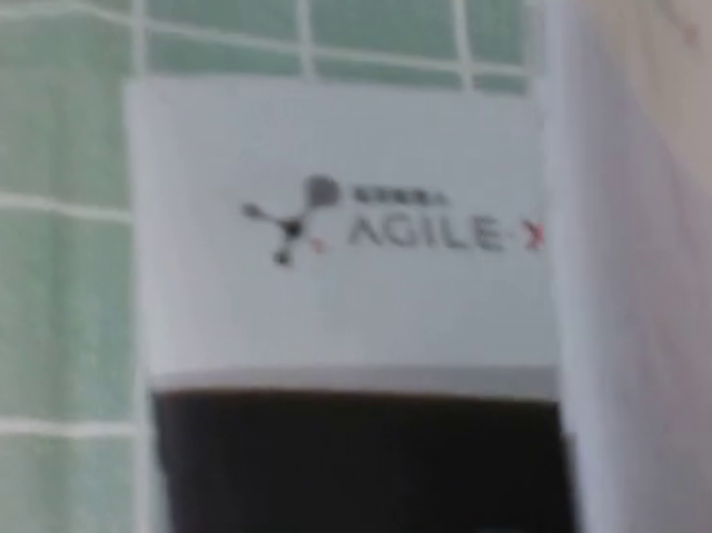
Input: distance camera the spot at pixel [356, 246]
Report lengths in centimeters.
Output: 19.0 cm
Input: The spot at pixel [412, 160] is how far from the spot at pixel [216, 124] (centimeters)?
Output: 3.4 cm
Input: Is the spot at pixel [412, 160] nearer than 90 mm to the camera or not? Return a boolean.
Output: false
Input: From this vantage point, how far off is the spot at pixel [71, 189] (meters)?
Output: 0.190 m
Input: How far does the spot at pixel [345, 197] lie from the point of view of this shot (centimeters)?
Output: 19.4 cm
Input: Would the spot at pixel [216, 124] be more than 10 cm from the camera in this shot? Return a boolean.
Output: true
